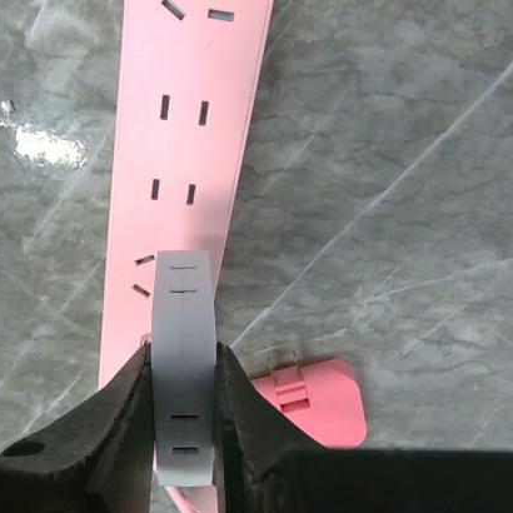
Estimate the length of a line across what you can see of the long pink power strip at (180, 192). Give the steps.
Actual size ≈ 4.4 cm
Endpoints: (111, 187), (235, 196)
Size in the image = √((235 − 111)² + (196 − 187)²) = 124 px
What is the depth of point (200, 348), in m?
0.123
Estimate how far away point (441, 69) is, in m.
0.181
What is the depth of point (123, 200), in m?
0.175
